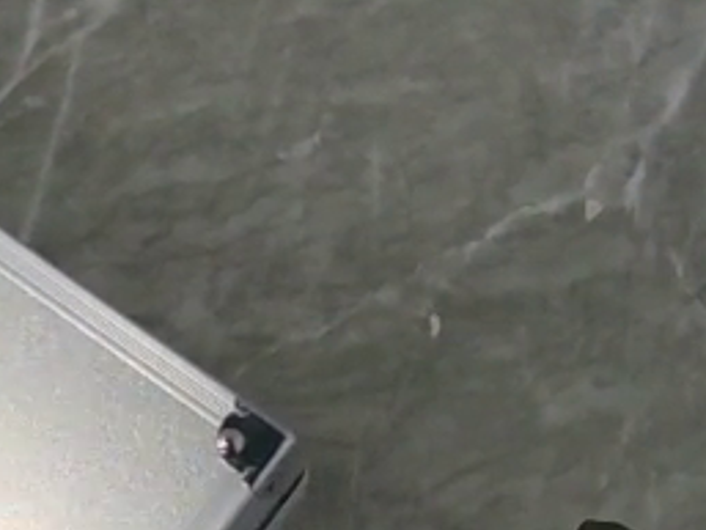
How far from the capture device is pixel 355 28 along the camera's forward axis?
47.6 centimetres

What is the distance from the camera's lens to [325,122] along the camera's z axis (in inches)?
18.11

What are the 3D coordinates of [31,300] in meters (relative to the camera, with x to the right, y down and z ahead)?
(-0.072, 0.008, 0.261)

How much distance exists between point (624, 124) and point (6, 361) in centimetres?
28.2

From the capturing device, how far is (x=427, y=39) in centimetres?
47.4

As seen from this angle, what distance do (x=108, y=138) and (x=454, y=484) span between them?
0.18m

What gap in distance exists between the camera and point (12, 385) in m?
0.25

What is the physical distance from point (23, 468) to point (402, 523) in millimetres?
185

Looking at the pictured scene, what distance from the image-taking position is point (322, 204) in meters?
0.45

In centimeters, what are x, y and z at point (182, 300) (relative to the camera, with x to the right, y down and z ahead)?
(-6.3, 1.3, 43.1)

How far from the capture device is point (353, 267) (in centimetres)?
43.8

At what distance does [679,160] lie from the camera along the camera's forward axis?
45.9 cm

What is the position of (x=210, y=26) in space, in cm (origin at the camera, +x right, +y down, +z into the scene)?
(-5.7, -9.2, 47.4)

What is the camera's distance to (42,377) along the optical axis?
0.26 metres

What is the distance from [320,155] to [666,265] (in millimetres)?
133

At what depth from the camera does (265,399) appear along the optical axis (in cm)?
41.8
